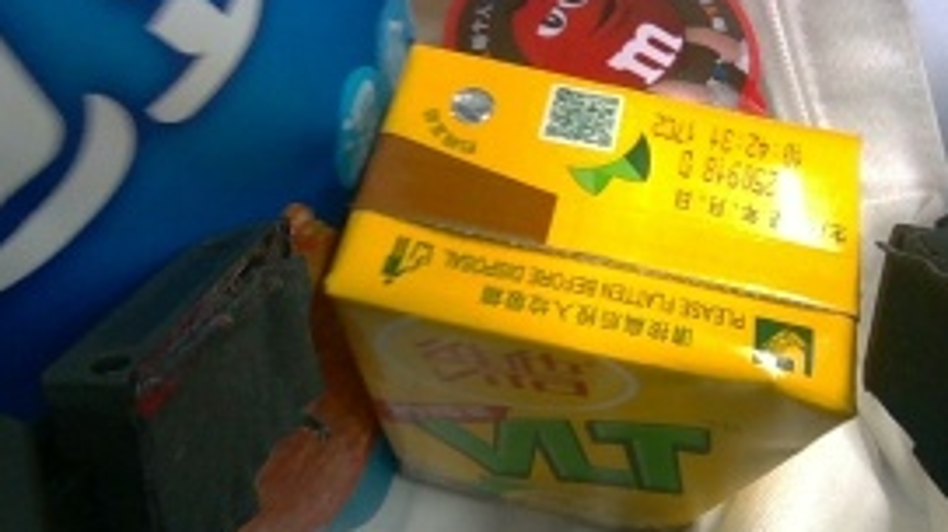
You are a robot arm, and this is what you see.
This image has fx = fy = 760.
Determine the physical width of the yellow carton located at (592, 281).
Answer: 6.1 cm
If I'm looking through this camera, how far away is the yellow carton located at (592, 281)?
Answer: 9.0 cm
